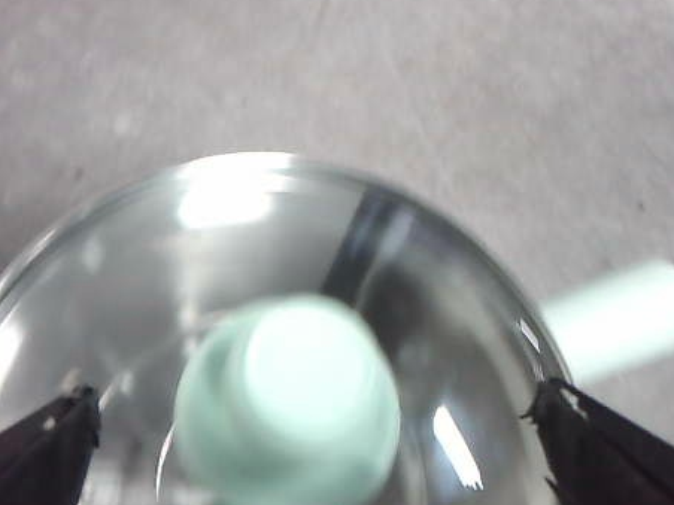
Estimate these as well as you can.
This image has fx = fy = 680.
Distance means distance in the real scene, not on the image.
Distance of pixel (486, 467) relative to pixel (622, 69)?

0.386 m

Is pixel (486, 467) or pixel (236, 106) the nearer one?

pixel (486, 467)

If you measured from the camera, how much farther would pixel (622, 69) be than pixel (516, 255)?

0.093 m

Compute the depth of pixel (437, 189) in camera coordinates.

0.395 m

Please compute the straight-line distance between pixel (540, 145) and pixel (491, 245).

0.087 m

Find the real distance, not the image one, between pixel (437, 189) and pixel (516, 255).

0.058 m

